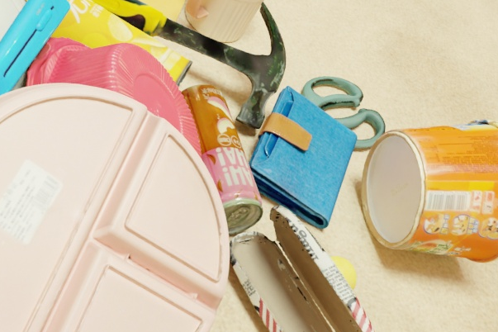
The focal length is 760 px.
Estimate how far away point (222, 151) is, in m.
0.704
